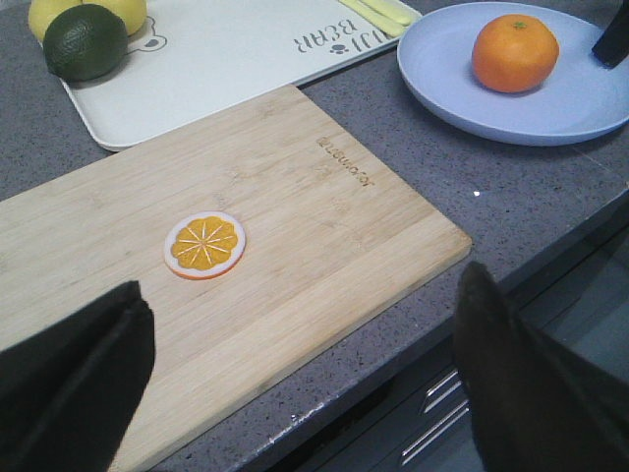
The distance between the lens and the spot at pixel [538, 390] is 3 inches.
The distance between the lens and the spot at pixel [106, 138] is 17 inches.
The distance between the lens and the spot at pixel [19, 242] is 14 inches.
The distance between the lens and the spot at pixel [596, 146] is 16 inches.
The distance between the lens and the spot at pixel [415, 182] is 15 inches.
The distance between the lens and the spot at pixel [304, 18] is 22 inches.
